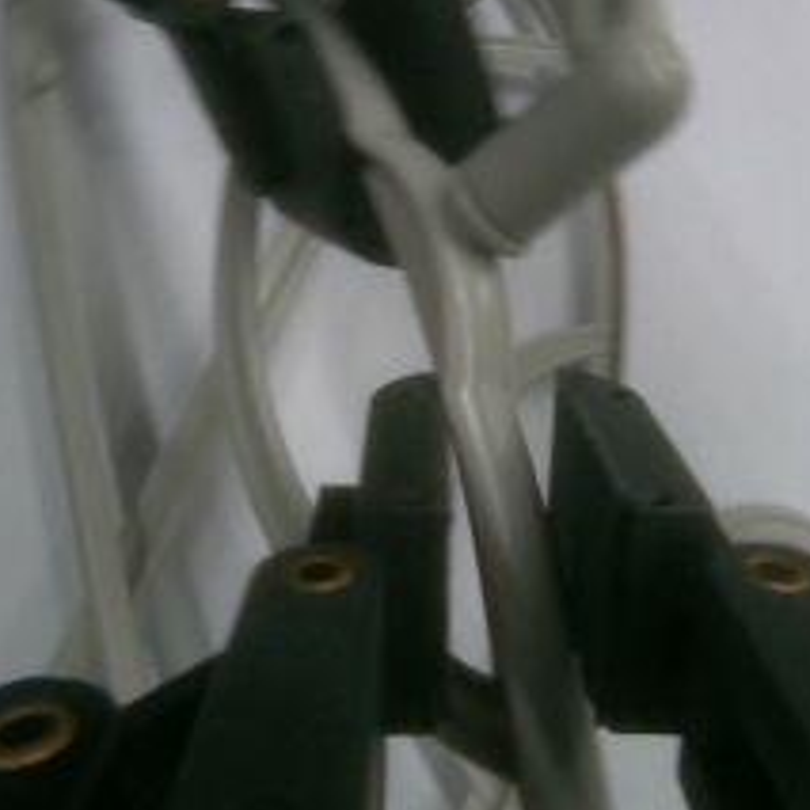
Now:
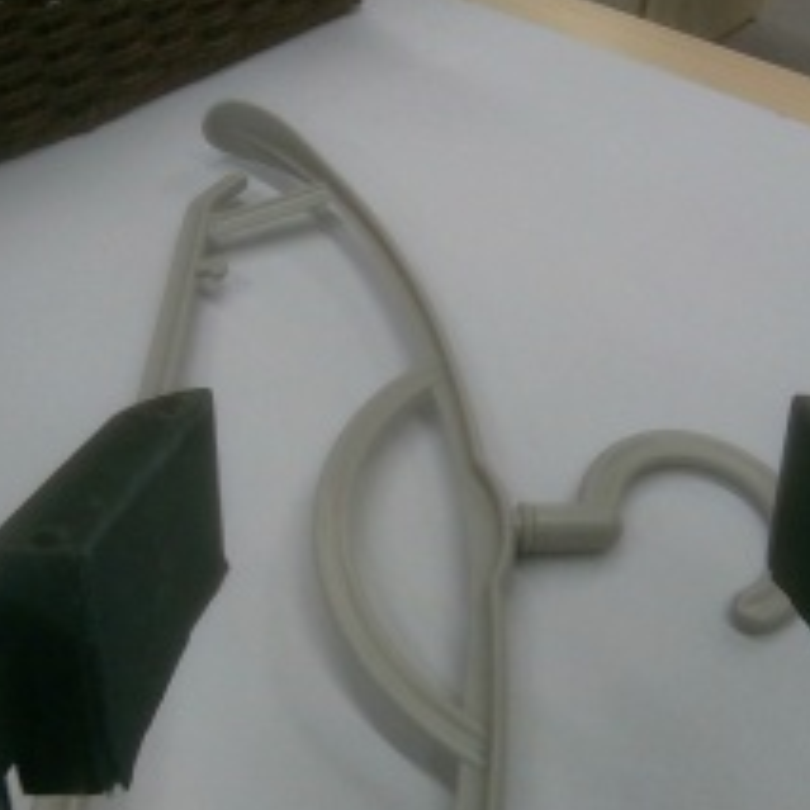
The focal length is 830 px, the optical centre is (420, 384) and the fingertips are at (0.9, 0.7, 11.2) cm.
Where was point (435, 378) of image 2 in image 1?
[598, 349]
